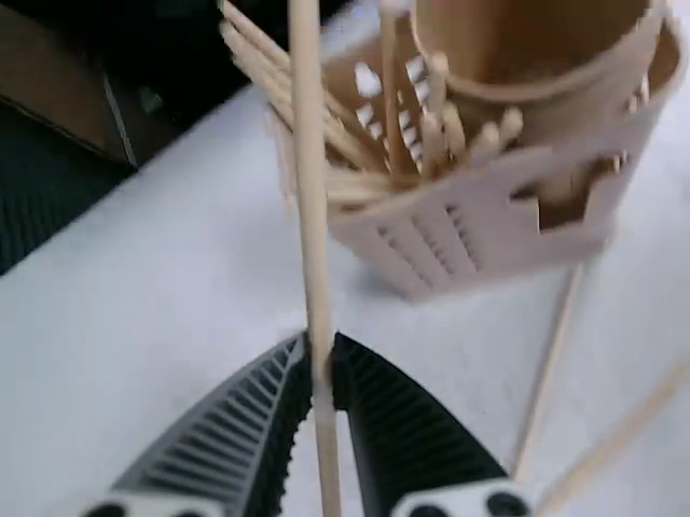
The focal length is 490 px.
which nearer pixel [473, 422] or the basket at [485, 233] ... The basket at [485, 233].
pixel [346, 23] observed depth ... 356 millimetres.
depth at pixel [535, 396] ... 272 millimetres.
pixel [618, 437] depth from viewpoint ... 257 millimetres.
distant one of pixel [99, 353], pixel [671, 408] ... Pixel [99, 353].
